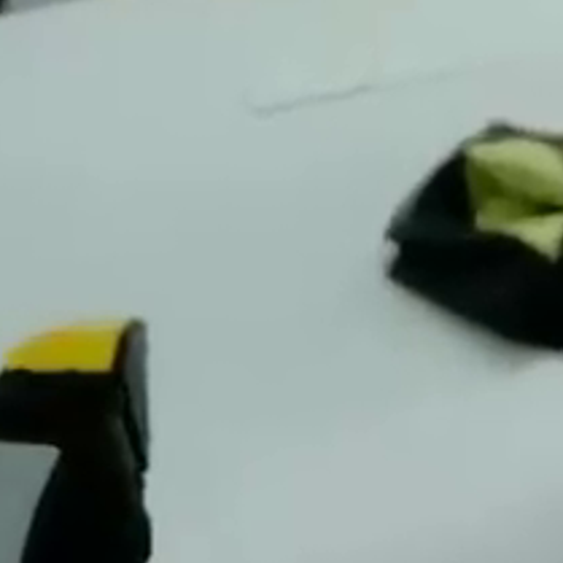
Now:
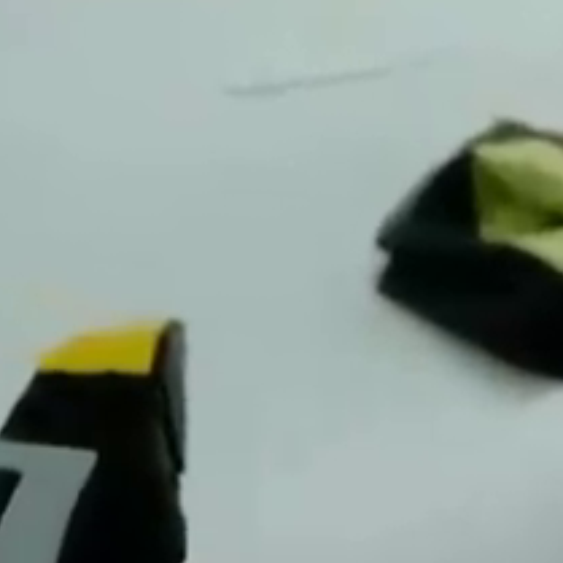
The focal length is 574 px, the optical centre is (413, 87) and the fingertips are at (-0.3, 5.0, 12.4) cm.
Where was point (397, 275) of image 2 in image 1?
[406, 264]
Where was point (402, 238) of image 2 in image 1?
[408, 231]
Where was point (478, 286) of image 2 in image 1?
[475, 271]
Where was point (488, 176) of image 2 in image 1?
[481, 173]
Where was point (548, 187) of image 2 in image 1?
[534, 180]
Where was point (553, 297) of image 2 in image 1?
[541, 278]
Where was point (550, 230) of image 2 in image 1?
[538, 218]
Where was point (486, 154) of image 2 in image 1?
[479, 154]
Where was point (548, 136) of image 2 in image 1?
[534, 135]
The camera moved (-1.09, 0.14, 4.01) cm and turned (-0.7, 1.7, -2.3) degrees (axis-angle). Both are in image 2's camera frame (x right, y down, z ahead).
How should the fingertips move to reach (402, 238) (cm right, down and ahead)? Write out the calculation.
Same point in image 1: (408, 231)
Lens distortion: small
Corrected for the turn = (408, 231) rotated by (0.7, -1.7, 2.3) degrees = (385, 223)
Shift in x = 385 - 402 = -17 px
Pixels from centre = 385 - 413 = -28 px
Depth = (focal length × move right - pixels from centre × move ahead) / shift = (574 × (-1.09) - (-28) × 4.01) / (-17) = (-625.66 - (-112.28)) / (-17) = -513.38 / (-17) = 30.2 cm
Right of the camera ≈ -0.6 cm
Down from the camera ≈ 8.1 cm
From the fingertips = (right, down, depth) - fingertips = (-0.6, 8.1, 30.2) - (-0.3, 5.0, 12.4) = (-0.3, 3.1, 17.8) cm
Would the fingertips close on that exact spot? no
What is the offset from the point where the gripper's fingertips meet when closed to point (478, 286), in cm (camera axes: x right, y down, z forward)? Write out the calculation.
Same point in image 1: (475, 271)
Lens distortion: small
Corrected for the turn = (475, 271) rotated by (0.7, -1.7, 2.3) degrees = (450, 265)
Shift in x = 450 - 478 = -28 px
Pixels from centre = 450 - 413 = 37 px
Depth = (focal length × move right - pixels from centre × move ahead) / shift = (574 × (-1.09) - 37 × 4.01) / (-28) = (-625.66 - 148.37) / (-28) = -774.03 / (-28) = 27.6 cm
Right of the camera ≈ 3.3 cm
Down from the camera ≈ 10.0 cm
From the fingertips = (right, down, depth) - fingertips = (3.3, 10.0, 27.6) - (-0.3, 5.0, 12.4) = (3.6, 5.0, 15.2) cm
Would the fingertips close on that exact spot? no
